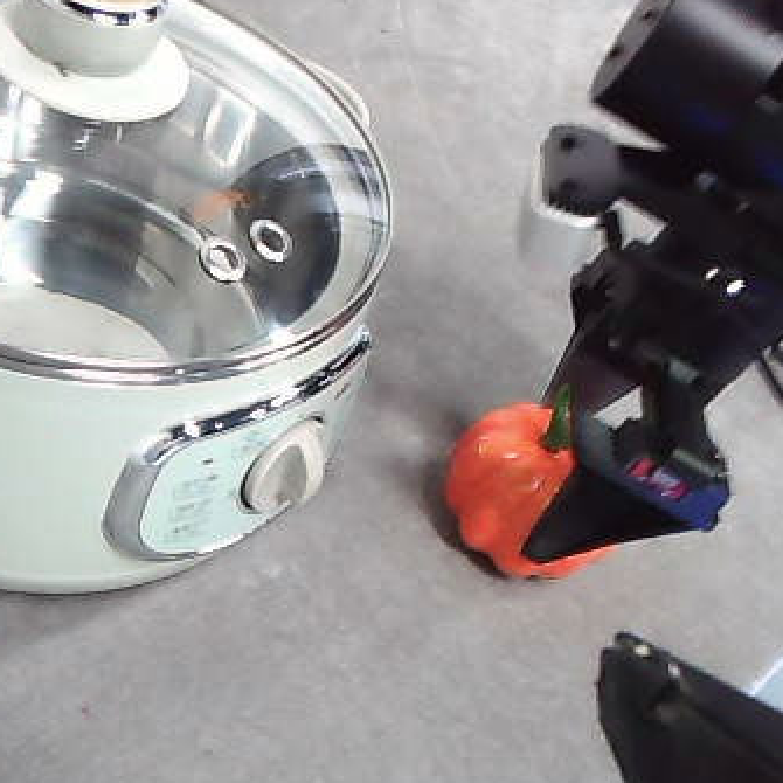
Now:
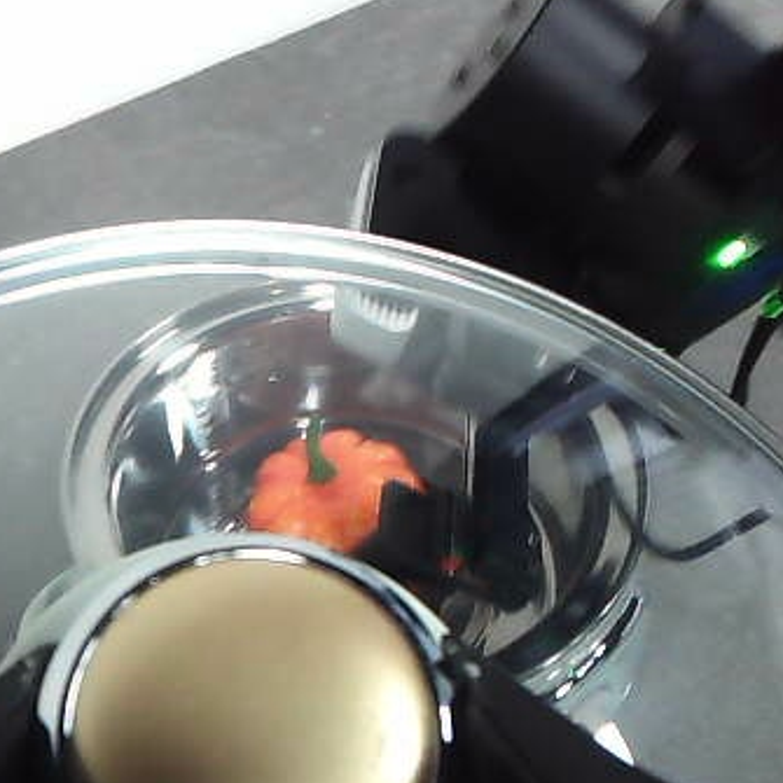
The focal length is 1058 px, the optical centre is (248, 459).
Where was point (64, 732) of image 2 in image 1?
moved
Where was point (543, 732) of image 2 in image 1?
on the gripper
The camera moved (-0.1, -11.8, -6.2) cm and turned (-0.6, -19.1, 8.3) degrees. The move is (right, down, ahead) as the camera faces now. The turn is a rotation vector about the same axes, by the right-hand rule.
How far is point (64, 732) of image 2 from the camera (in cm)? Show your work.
In image 1: it moved, so can't triangulate
Depth by eye ≈ 11.2 cm
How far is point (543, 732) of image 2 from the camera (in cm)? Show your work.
In image 1: it moves with the camera, so can't triangulate
Depth by eye ≈ 10.2 cm
